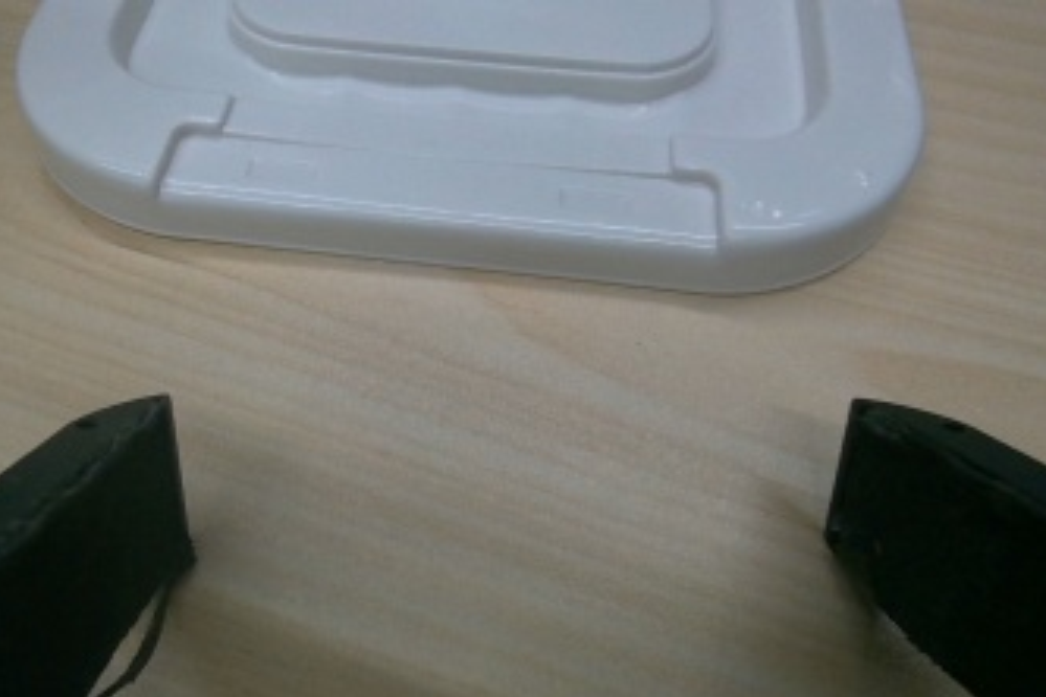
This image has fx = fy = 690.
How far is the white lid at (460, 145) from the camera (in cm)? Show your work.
Physical size ≈ 15.0 cm
Endpoints: (45, 145), (918, 145)
Apparent size = 918 − 45 = 873 px
Depth = focal length × physical size / apparent size = 690 × 15.0 / 873 = 11.9 cm
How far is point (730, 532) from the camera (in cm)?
9.8
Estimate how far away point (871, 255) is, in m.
0.121
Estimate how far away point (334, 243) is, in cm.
11.9
